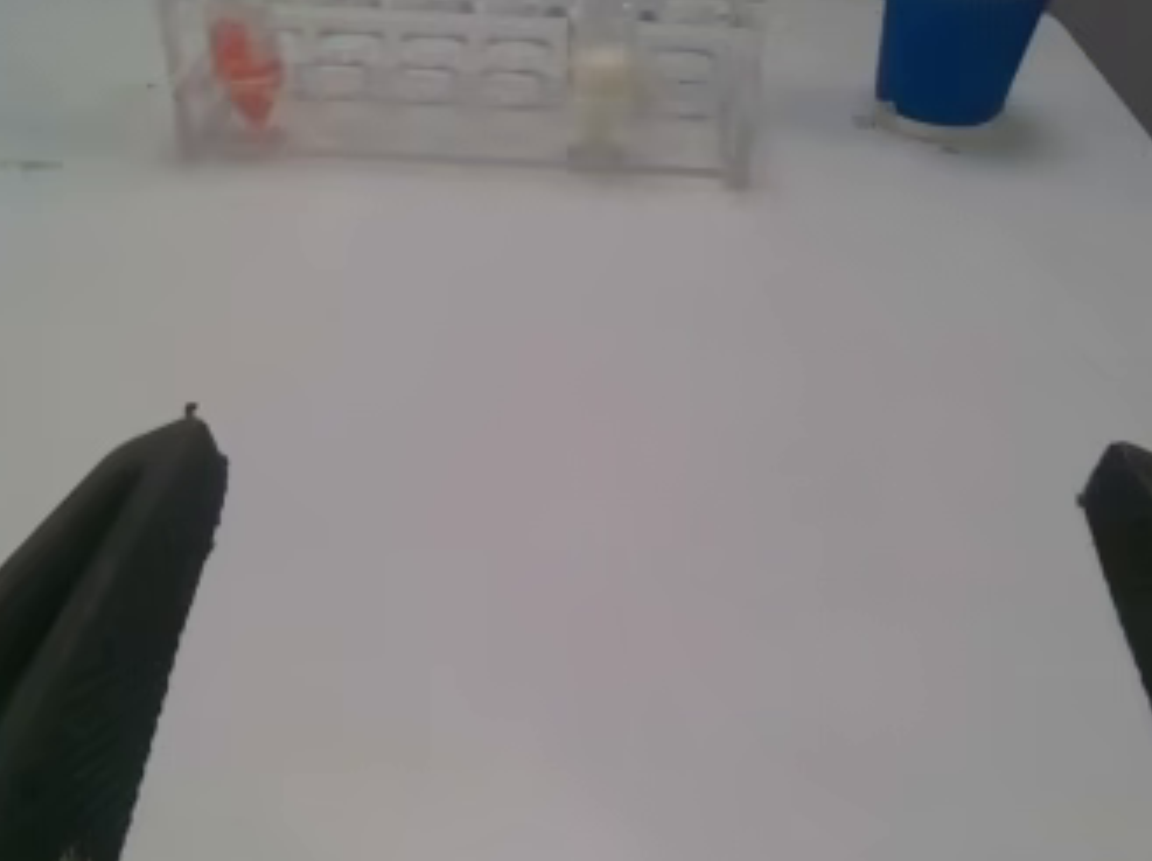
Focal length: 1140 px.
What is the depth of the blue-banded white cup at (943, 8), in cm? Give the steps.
True span: about 6.2 cm
Edges: (888, 3), (1038, 17)
Span in pixels = sqrt((1038 - 888)^2 + (17 - 3)^2) = 151 px
Depth = focal length * true span / span in pixels = 1140 * 6.2 / 151 = 46.8 cm
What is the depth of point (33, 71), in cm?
53.1
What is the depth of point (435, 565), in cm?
31.3
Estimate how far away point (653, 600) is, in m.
0.31
